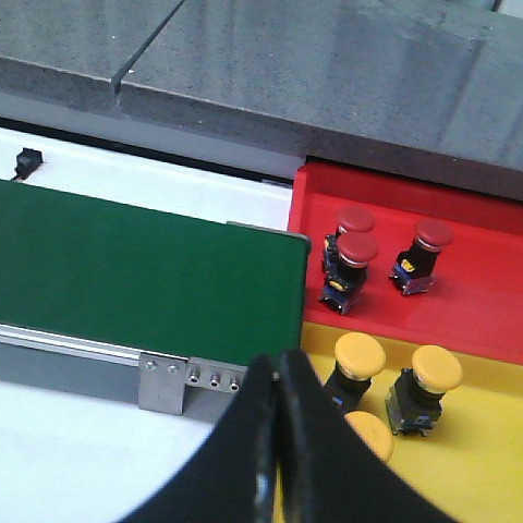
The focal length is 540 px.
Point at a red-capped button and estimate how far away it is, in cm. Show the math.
Location: (356, 218)
Endpoints: (338, 219), (374, 219)
Span in the image = 374 - 338 = 36 px
True span ≈ 3.5 cm
Distance from the camera = focal length × true span / span in the image = 540 × 3.5 / 36 = 52.5 cm
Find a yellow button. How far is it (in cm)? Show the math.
Location: (361, 356)
Endpoints: (347, 333), (372, 376)
Span in the image = √((372 - 347)² + (376 - 333)²) = 50 px
True span ≈ 3.6 cm
Distance from the camera = focal length × true span / span in the image = 540 × 3.6 / 50 = 38.9 cm
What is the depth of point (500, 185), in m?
0.617
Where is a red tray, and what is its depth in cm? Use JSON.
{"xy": [513, 300], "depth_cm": 57.6}
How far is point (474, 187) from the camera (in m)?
0.624
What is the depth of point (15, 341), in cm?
37.2
